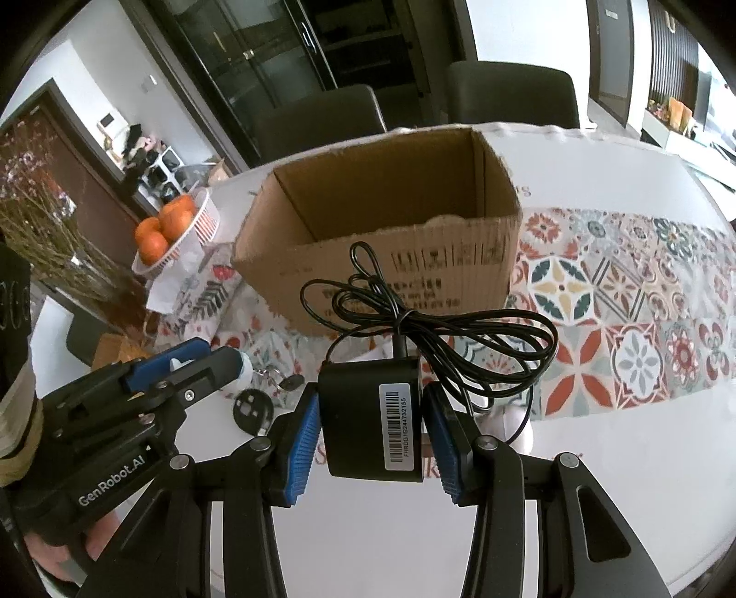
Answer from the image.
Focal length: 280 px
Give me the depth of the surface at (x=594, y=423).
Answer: 20 centimeters
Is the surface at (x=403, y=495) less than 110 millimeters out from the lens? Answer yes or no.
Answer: no
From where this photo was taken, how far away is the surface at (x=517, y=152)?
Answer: 41 centimeters
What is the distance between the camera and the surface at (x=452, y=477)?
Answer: 7 centimeters
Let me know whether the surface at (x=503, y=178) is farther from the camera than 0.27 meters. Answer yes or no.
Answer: no
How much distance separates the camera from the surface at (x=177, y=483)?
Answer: 5 centimeters
